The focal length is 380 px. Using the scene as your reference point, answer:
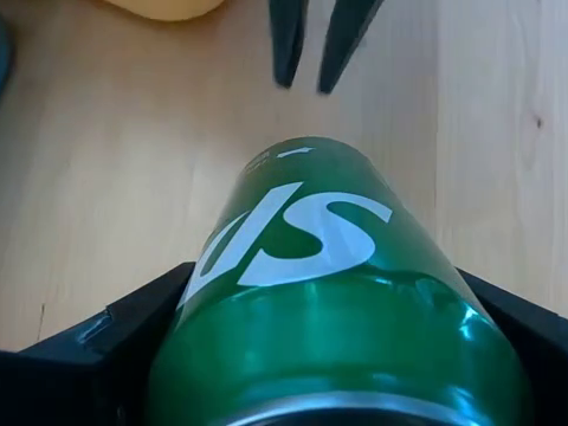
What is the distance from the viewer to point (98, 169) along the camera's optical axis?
0.211 metres

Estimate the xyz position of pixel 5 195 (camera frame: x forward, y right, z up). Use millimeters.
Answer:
(203, -153, 9)

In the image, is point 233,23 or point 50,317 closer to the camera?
point 50,317

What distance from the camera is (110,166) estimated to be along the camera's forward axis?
21.2 centimetres

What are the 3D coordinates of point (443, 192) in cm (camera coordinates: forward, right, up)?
(22.7, 9.3, 1.2)

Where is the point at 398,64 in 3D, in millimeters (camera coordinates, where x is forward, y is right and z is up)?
(243, 71, 93)

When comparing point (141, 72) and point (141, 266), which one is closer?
point (141, 266)

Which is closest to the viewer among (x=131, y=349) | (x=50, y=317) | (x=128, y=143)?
(x=131, y=349)

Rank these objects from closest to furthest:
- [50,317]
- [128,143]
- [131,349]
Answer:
[131,349], [50,317], [128,143]

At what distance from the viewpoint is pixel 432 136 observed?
23.4 cm

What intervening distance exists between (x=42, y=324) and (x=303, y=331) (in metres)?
0.192

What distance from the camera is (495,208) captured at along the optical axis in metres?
0.228

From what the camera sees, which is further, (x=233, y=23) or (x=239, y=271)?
(x=233, y=23)

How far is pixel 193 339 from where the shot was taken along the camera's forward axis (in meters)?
0.060

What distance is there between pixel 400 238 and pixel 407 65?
202 millimetres

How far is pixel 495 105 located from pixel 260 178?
0.200m

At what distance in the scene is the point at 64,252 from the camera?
0.199 m

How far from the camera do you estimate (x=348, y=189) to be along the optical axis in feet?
0.297

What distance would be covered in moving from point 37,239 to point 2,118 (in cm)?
7.5

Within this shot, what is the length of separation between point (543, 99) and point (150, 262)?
0.259m

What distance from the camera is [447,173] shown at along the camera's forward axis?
0.230m

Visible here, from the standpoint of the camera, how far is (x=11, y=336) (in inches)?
7.40

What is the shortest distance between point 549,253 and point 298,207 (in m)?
0.210
